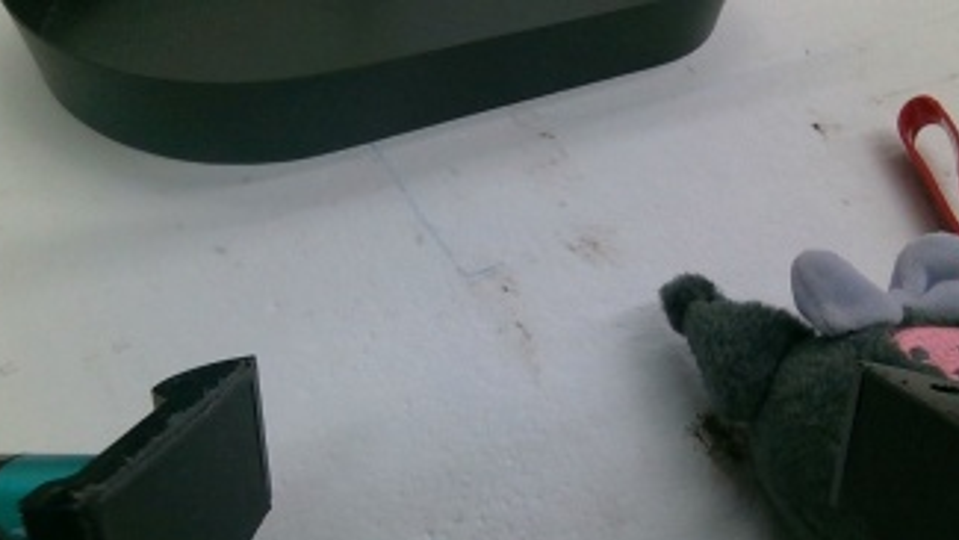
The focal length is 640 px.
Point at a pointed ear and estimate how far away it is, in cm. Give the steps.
Pixel: (845, 302)
Endpoints: (795, 265), (867, 326)
Span in pixels = √((867 − 795)² + (326 − 265)²) = 94 px
Physical span ≈ 2.2 cm
Depth = focal length × physical span ÷ span in pixels = 640 × 2.2 ÷ 94 = 15.0 cm
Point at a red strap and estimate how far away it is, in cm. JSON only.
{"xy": [922, 113], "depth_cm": 24.3}
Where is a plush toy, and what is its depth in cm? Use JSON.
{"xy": [928, 326], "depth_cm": 14.0}
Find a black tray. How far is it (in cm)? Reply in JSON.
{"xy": [255, 51], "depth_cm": 24.2}
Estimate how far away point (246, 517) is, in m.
0.089
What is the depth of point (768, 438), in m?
0.143
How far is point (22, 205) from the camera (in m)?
0.190
